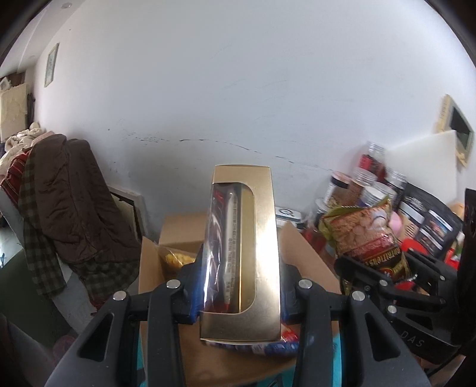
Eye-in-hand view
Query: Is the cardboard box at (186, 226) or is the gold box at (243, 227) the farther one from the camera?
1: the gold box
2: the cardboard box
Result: 2
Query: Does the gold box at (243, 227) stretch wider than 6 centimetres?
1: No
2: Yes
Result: 1
